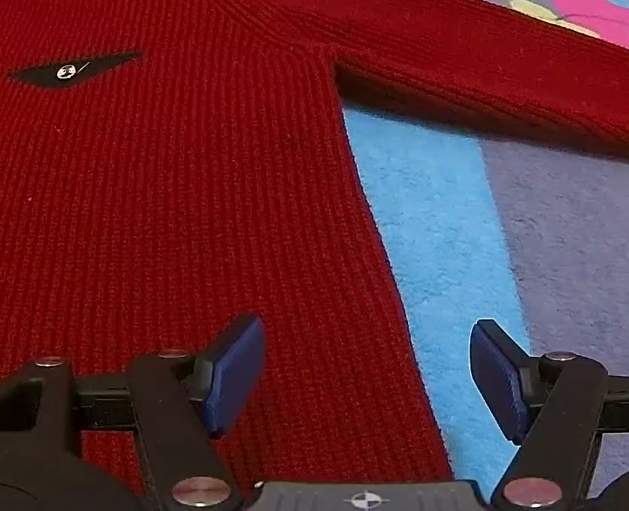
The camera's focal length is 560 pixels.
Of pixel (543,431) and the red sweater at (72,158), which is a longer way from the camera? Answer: red sweater at (72,158)
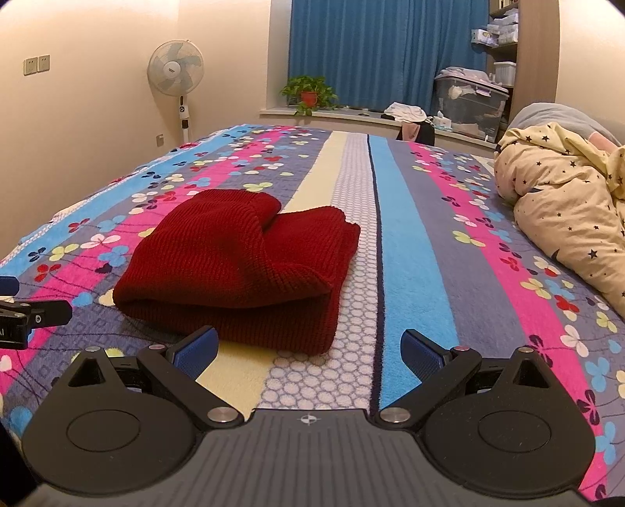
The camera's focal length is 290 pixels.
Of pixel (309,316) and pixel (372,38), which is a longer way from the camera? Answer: pixel (372,38)
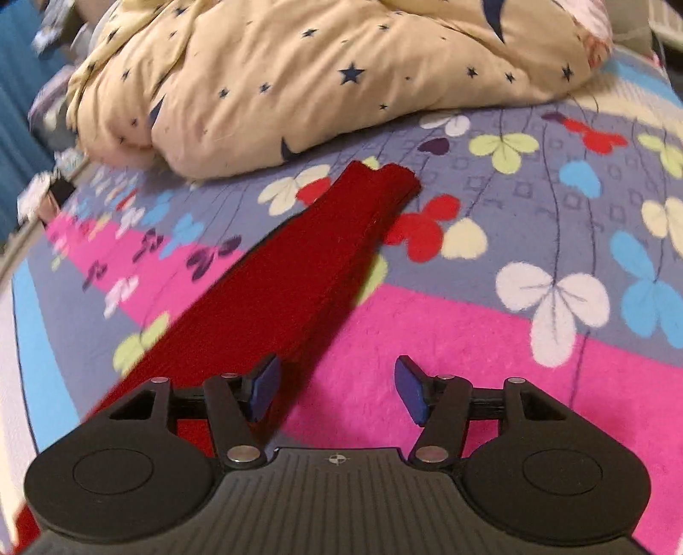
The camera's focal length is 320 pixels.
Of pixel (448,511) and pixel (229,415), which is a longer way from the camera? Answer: pixel (229,415)
